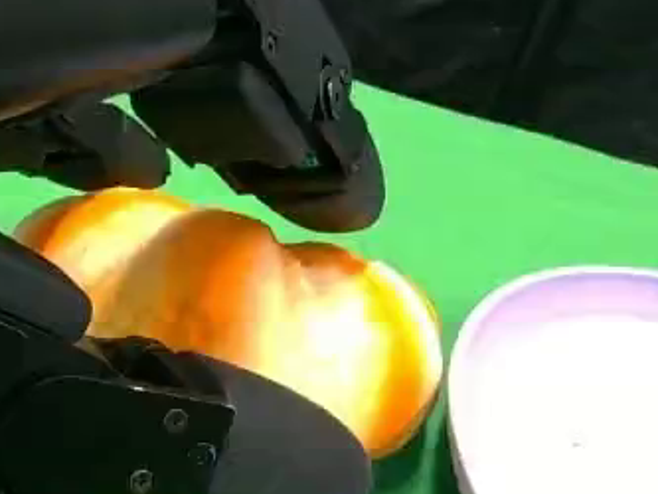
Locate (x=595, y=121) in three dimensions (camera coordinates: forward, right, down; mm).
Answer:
(791, 255, -122)

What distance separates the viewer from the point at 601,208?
38.2cm

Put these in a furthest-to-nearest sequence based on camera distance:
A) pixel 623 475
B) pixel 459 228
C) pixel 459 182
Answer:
pixel 459 182, pixel 459 228, pixel 623 475

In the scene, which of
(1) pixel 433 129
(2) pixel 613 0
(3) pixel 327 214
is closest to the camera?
(3) pixel 327 214

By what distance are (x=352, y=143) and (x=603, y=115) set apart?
2.315 feet

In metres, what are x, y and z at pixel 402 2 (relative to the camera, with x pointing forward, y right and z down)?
(0.782, 0.069, -0.240)

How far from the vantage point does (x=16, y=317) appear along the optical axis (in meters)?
0.090

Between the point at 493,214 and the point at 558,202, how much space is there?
0.048m

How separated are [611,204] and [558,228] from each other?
5.8cm

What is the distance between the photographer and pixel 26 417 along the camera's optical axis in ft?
0.287

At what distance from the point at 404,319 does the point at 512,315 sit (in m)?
0.065

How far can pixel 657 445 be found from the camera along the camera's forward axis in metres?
0.215

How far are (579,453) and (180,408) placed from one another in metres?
0.137

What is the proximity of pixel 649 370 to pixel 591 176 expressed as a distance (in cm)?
19.4

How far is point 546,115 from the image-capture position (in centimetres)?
80.2

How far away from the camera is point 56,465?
0.298ft

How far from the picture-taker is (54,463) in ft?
0.297

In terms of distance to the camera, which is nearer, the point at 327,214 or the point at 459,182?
the point at 327,214

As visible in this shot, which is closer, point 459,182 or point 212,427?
point 212,427

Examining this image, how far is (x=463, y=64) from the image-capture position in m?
0.796

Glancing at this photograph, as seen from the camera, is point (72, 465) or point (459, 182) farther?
point (459, 182)

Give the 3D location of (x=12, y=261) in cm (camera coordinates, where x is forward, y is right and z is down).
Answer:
(9.1, -3.8, 0.2)

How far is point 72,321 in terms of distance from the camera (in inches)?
3.80
